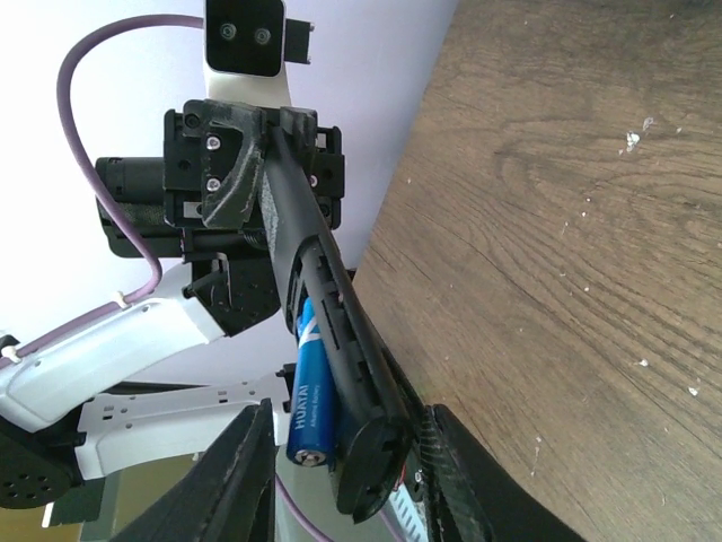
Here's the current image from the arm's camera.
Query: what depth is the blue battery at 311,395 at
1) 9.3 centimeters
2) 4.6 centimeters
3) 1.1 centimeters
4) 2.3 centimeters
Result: 1
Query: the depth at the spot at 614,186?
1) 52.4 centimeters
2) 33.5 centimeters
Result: 2
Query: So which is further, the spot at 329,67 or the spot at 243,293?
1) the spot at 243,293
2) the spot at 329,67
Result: 2
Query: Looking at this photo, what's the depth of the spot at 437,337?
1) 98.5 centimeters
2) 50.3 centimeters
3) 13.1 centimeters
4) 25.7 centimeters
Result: 2
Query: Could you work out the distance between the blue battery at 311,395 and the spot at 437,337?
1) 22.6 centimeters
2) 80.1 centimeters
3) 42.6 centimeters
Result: 3
